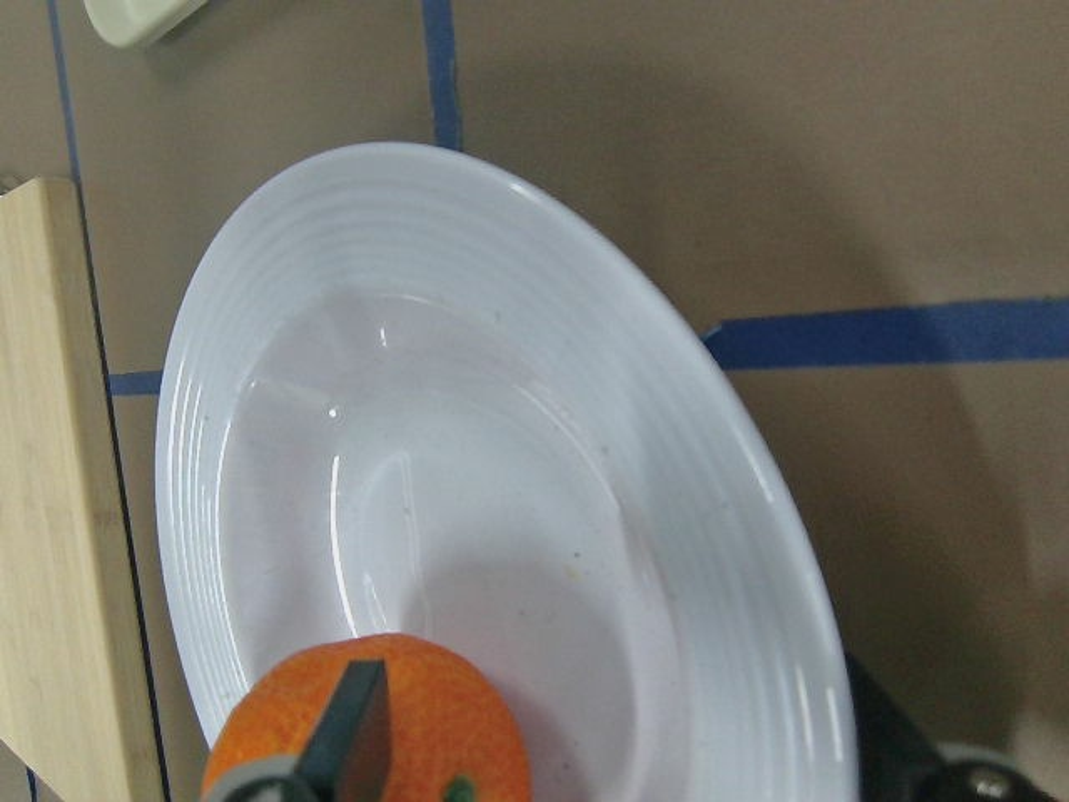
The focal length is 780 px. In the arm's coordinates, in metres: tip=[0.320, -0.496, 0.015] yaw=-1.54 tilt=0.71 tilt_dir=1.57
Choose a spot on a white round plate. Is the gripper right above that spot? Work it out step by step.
White round plate: pixel (443, 425)
Where the gripper would land: (625, 662)
Gap right in the image ≈ -0.049 m
Gap up in the image ≈ 0.050 m
Image right, in the arm's axes = (cos(yaw), sin(yaw)) = (cos(-1.54), sin(-1.54)) = (0.031, -1.000)
Image up, in the arm's axes = (-sin(yaw), cos(yaw)) = (1.000, 0.031)
Move = gap right * image right + gap up * image up = -0.049 * (0.031, -1.000) + 0.050 * (1.000, 0.031) = (0.048, 0.051) m
Goal = tip + move = (0.320, -0.496) + (0.048, 0.051) = (0.368, -0.445) m
Distance to move = sqrt(0.048^2 + 0.051^2) = 0.070 m
Lined up (within 0.02 m)? 0.070 >= 0.02, so no
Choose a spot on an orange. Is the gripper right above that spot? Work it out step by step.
Orange: pixel (455, 734)
Where the gripper would land: (625, 662)
Gap right in the image ≈ -0.026 m
Gap up in the image ≈ -0.014 m
Image right, in the arm's axes = (cos(yaw), sin(yaw)) = (cos(-1.54), sin(-1.54)) = (0.031, -1.000)
Image up, in the arm's axes = (-sin(yaw), cos(yaw)) = (1.000, 0.031)
Move = gap right * image right + gap up * image up = -0.026 * (0.031, -1.000) + (-0.014) * (1.000, 0.031) = (-0.015, 0.026) m
Goal = tip + move = (0.320, -0.496) + (-0.015, 0.026) = (0.305, -0.470) m
Distance to move = sqrt((-0.015)^2 + 0.026^2) = 0.030 m
Lined up (within 0.02 m)? 0.030 >= 0.02, so no
